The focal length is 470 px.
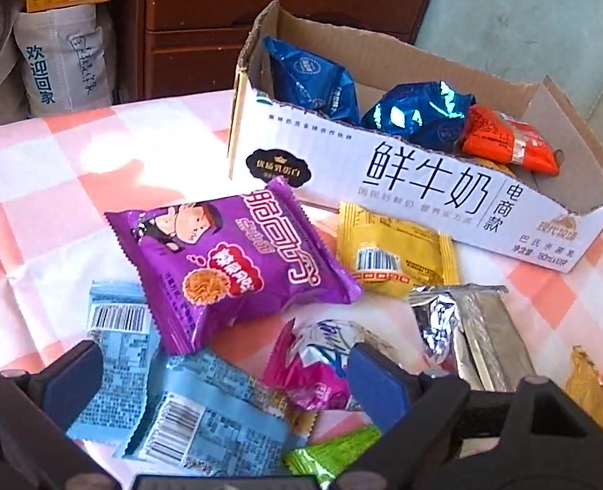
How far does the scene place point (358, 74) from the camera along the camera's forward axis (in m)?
0.43

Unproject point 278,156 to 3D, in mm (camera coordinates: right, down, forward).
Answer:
(-14, -55, 287)

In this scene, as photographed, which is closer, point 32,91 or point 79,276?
point 79,276

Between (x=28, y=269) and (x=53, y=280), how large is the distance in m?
0.02

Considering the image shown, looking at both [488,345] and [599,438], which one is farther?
[488,345]

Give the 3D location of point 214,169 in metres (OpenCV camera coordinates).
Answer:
(-0.060, -0.053, 0.318)

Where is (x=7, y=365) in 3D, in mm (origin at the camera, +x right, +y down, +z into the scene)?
(-145, 62, 194)

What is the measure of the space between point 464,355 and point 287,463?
4.23 inches

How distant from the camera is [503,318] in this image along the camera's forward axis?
0.26m

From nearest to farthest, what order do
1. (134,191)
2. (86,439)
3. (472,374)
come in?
1. (86,439)
2. (472,374)
3. (134,191)

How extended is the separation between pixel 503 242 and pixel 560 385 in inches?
4.31

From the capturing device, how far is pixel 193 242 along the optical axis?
229 millimetres

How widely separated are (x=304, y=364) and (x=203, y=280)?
63 mm

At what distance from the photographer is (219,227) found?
0.24 meters

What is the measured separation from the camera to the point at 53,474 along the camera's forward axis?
56 mm

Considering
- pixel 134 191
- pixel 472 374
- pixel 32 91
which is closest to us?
pixel 472 374

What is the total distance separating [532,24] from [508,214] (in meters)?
0.38

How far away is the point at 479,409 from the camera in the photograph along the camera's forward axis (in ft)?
0.29

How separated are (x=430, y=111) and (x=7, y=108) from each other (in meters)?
0.65

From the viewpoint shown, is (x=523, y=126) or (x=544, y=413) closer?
(x=544, y=413)

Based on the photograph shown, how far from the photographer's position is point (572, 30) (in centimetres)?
45.7

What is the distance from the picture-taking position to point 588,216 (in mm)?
287

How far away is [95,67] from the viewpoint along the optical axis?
0.65 metres
